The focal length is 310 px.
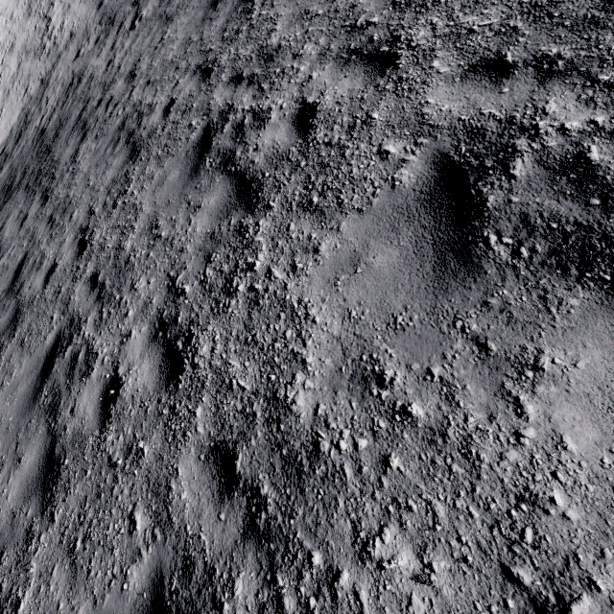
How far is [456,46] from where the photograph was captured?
3027 millimetres

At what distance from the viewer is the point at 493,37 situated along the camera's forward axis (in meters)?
2.84

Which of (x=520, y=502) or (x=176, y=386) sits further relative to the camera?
(x=176, y=386)

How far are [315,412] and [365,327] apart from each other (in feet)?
2.44

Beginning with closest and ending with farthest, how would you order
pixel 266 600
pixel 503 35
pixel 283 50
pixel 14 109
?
pixel 266 600 → pixel 503 35 → pixel 283 50 → pixel 14 109

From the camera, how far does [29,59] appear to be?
16.5 m

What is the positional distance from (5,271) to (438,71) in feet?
33.2

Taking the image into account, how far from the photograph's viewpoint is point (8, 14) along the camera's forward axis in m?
19.9

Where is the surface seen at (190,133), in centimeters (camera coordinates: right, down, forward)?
(-201, -299, 530)

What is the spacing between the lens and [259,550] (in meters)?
2.12

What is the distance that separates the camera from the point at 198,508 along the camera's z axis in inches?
97.6

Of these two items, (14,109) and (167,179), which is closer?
(167,179)

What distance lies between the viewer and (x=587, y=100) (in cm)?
219

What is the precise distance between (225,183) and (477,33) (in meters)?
3.13

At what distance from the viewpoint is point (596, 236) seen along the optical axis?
186 centimetres

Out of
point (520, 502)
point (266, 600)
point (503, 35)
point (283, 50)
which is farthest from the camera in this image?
point (283, 50)

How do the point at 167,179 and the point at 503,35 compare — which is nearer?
the point at 503,35

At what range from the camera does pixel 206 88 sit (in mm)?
5691

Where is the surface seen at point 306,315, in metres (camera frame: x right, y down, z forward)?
(0.00, 0.07, 2.69)

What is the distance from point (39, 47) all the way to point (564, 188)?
25.2 m

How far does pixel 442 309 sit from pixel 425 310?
114mm

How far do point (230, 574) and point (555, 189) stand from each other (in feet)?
11.4

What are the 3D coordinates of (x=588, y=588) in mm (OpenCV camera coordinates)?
(1257, 1257, 1370)
